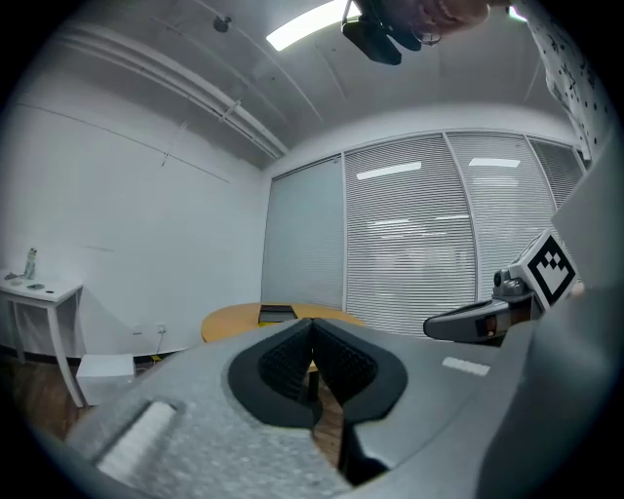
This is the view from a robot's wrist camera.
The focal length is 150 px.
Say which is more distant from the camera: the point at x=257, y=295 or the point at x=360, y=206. point at x=257, y=295
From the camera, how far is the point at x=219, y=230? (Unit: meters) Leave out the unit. 1.62
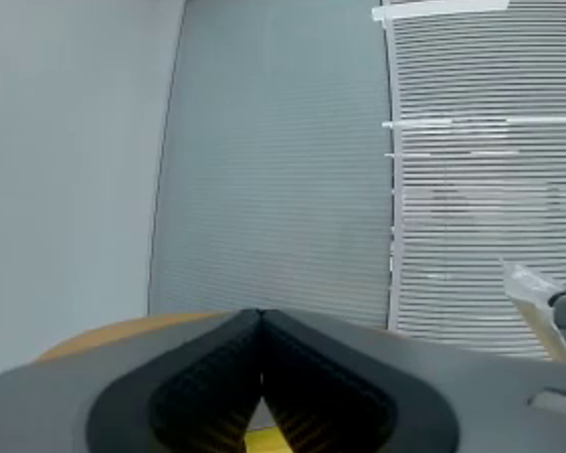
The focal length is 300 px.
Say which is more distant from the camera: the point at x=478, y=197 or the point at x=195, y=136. point at x=195, y=136
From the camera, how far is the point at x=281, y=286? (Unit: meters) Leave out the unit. 1.12
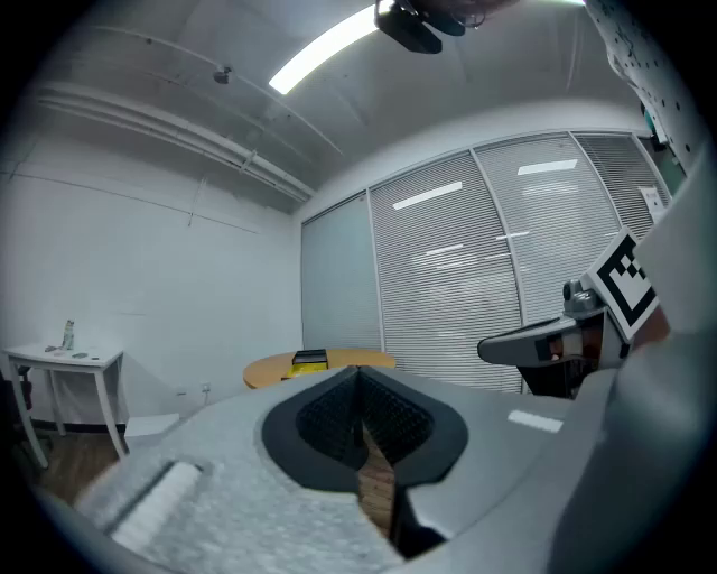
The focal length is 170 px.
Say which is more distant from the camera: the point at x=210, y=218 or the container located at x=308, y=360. point at x=210, y=218
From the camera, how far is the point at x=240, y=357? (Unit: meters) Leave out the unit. 1.55
